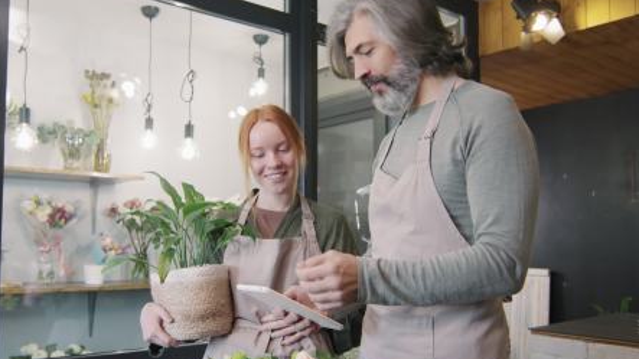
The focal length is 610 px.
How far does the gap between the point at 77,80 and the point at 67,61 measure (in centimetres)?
8

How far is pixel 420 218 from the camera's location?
123 cm

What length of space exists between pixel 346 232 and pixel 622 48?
288 centimetres

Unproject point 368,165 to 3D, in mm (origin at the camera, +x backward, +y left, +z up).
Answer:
(-3444, -270, 79)

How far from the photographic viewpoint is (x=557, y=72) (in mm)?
4433

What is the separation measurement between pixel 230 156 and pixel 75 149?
73cm

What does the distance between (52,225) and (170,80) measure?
0.86m

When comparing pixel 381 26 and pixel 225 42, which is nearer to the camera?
pixel 381 26

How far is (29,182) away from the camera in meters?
2.28

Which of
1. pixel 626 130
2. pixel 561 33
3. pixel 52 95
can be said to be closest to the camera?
pixel 52 95

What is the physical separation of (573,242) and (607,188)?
522mm

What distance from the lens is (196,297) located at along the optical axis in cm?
137

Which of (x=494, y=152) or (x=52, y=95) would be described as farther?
(x=52, y=95)

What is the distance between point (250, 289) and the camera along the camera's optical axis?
1.02 metres

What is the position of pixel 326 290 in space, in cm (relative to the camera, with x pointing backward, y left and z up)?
(-105, -1, -19)

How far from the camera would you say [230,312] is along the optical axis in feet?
4.85

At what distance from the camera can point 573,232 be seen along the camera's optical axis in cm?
516

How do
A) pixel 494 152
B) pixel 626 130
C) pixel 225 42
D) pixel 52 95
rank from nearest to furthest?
pixel 494 152, pixel 52 95, pixel 225 42, pixel 626 130

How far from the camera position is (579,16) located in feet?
11.7

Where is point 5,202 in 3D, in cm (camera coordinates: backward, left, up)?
(-217, 115, -8)

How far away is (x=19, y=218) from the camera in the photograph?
2.22 m

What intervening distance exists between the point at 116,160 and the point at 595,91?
3.93 metres

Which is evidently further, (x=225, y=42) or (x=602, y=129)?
(x=602, y=129)
